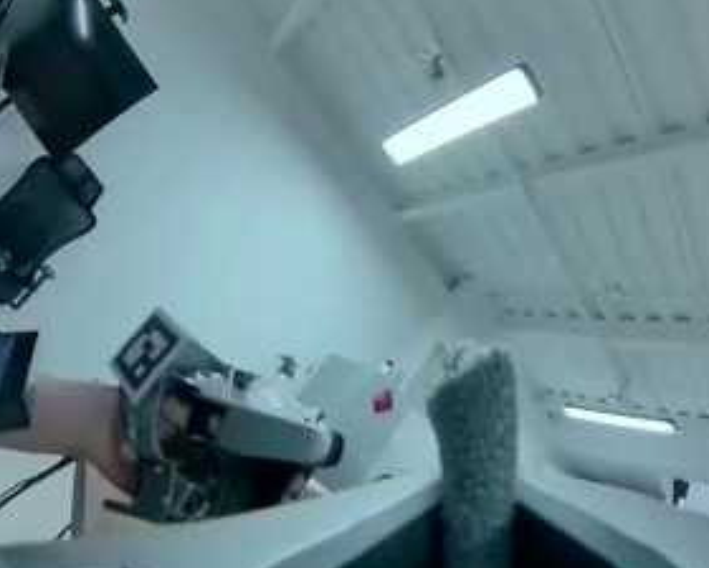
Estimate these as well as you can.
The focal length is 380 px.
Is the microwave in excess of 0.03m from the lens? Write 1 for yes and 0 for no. No microwave in view, so I can't say.
